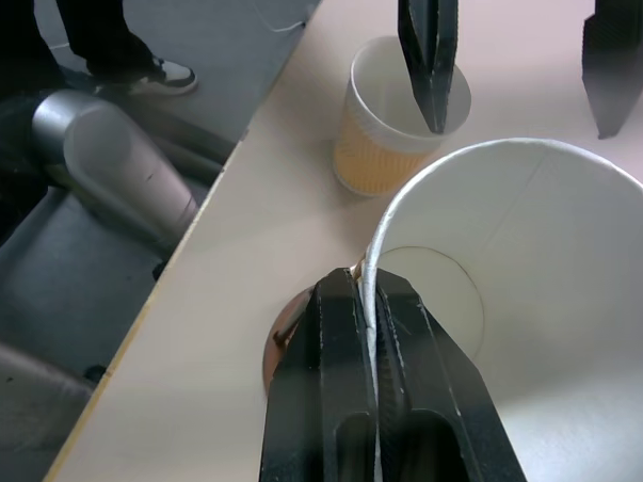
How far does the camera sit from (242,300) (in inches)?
9.89

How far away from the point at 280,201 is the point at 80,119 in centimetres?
19.2

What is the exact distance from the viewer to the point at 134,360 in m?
0.229

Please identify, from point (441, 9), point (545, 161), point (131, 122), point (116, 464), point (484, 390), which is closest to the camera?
point (484, 390)

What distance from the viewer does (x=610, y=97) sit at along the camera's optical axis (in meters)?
0.155

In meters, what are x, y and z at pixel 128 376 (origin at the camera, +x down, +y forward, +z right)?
(0.073, 0.225, -0.103)

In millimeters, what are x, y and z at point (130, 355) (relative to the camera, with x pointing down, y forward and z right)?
(62, 229, -104)

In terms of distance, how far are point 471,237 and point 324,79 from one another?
0.739 feet

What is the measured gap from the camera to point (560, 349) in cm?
12.7

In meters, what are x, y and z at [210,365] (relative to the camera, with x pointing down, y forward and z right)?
(0.069, 0.235, -0.061)

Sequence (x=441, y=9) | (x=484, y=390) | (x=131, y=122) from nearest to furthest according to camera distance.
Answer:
1. (x=484, y=390)
2. (x=441, y=9)
3. (x=131, y=122)

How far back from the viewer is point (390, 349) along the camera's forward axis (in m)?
0.067

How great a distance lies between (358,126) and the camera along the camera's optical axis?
231mm

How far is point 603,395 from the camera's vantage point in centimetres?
11.3

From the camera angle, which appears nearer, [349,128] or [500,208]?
[500,208]

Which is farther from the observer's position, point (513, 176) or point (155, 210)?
point (155, 210)

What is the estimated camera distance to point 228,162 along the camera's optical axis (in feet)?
0.927

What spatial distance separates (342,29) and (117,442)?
32.7cm

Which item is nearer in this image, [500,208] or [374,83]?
[500,208]

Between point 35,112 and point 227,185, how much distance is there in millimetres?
187

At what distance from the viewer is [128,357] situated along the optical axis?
0.228 meters

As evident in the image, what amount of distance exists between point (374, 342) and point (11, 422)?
16.29 inches

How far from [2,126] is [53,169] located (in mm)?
45
